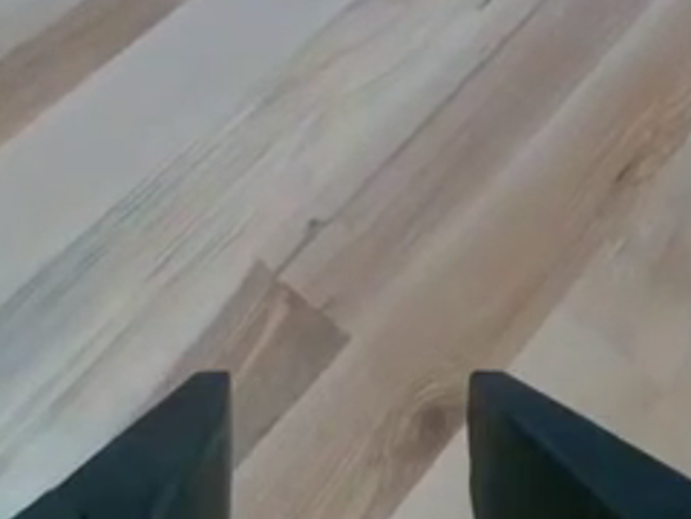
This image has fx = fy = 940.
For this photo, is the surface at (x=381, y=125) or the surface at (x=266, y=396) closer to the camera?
the surface at (x=266, y=396)

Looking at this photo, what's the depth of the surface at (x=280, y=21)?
0.354 metres

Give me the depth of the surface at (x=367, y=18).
0.363 metres

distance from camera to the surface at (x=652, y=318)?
0.327 metres

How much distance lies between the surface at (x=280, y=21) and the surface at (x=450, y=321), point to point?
0.133 metres

